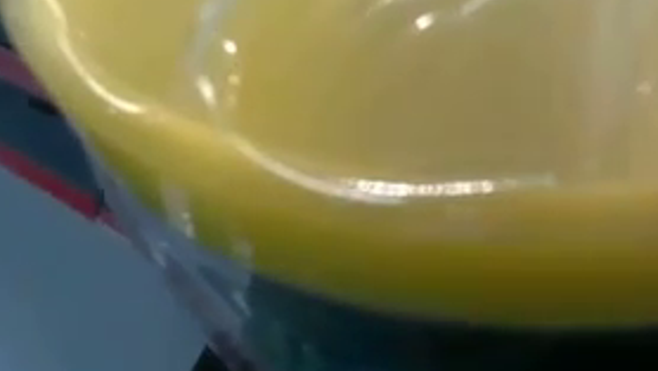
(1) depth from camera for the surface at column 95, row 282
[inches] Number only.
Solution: 53.0
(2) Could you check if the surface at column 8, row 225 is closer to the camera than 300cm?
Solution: yes
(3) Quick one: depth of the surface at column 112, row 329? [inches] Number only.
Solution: 51.0
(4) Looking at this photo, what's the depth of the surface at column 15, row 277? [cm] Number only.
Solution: 140.6
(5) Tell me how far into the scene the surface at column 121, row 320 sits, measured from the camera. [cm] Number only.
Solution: 129.6
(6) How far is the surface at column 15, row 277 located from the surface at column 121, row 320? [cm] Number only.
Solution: 23.5
